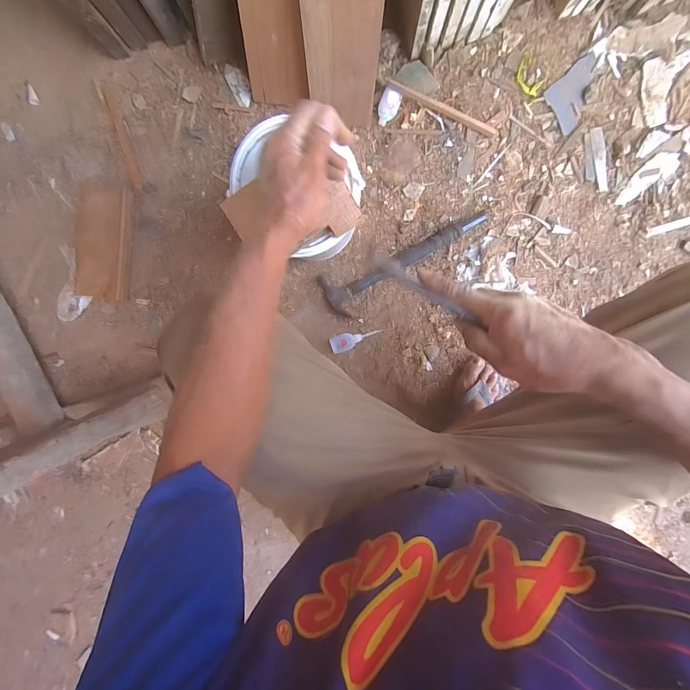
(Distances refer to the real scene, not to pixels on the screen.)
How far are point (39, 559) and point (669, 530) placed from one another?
4.746 ft

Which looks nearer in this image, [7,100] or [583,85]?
[583,85]

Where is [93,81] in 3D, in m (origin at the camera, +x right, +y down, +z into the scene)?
(-0.487, -0.510, 0.631)

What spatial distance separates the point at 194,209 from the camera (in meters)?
0.640

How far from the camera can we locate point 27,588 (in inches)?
31.60

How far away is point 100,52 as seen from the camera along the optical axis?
0.621 m

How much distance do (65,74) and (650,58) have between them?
3.520ft

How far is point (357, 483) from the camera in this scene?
37.6 cm

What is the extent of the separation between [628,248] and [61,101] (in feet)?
3.770

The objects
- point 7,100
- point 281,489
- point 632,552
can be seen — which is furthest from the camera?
point 7,100

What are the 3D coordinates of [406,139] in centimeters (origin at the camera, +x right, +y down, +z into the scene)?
(11.5, -38.4, 60.5)

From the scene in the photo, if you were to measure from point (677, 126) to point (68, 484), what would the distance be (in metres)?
1.393

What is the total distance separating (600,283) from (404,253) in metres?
0.394

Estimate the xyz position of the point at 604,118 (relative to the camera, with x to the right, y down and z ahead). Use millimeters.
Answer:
(474, -413, 592)

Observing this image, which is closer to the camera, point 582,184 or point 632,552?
point 632,552

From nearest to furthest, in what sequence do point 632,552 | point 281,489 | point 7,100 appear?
point 632,552
point 281,489
point 7,100

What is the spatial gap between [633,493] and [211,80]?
2.958 ft

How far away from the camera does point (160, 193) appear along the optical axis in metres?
0.628

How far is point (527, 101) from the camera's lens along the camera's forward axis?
1.909 ft

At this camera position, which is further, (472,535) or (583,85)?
(583,85)

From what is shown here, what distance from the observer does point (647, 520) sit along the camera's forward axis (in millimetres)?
720

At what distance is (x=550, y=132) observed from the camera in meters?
0.600

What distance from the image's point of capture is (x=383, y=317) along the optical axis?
66.9cm
